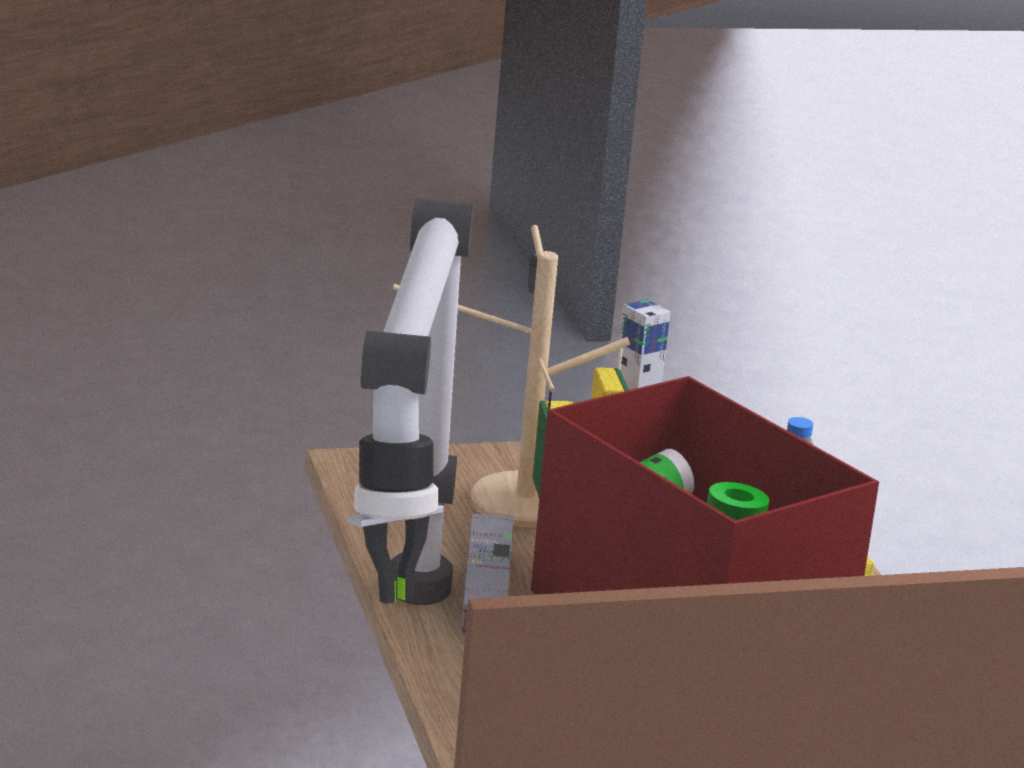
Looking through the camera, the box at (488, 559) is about 2.60 m away.
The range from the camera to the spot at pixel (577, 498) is 2.52 m.
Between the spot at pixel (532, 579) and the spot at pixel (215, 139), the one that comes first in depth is the spot at pixel (532, 579).
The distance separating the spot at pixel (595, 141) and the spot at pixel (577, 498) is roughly 2.43 m.
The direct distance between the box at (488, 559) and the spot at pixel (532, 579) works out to 0.06 m.
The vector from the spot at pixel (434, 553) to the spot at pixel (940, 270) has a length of 3.21 m.
